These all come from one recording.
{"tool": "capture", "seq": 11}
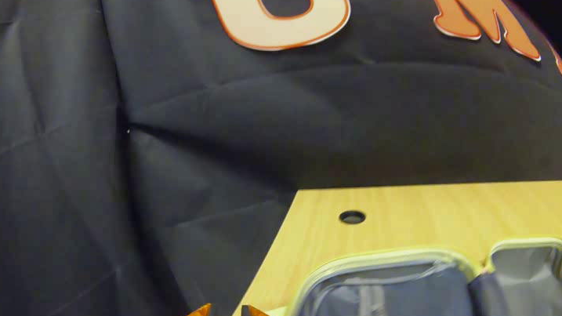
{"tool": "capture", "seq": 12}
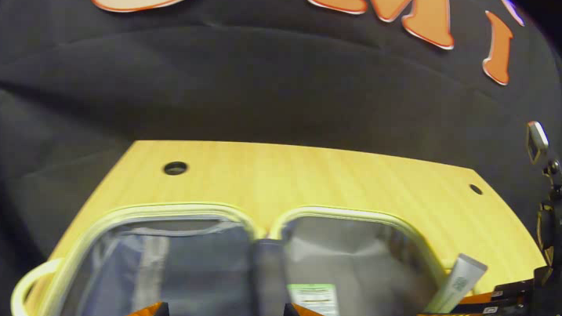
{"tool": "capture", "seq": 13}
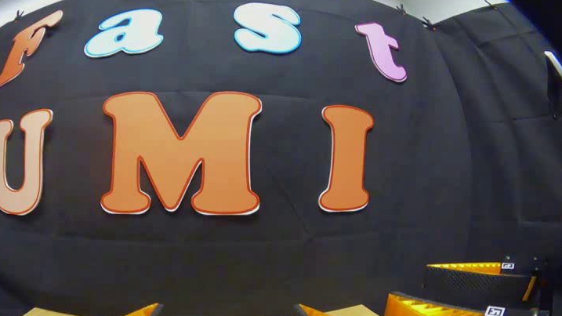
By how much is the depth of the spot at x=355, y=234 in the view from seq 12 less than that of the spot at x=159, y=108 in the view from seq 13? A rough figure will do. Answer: 15 cm
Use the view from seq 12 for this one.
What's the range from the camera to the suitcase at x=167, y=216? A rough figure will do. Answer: about 29 cm
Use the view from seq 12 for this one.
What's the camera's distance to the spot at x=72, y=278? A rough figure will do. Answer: about 17 cm
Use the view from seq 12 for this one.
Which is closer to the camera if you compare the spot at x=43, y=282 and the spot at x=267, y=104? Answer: the spot at x=43, y=282
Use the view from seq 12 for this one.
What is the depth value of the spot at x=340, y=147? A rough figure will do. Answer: about 65 cm
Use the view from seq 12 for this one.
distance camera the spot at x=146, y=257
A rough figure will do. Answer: about 24 cm
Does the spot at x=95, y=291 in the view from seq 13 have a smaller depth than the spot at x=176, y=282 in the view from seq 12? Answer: no
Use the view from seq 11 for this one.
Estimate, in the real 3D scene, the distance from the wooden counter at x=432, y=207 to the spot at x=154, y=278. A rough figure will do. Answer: about 76 cm
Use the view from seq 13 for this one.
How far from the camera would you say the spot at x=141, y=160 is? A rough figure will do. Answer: about 47 cm
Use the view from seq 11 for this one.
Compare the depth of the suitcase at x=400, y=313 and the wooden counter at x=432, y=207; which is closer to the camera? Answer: the suitcase
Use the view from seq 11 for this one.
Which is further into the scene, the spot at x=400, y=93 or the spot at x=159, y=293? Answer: the spot at x=159, y=293
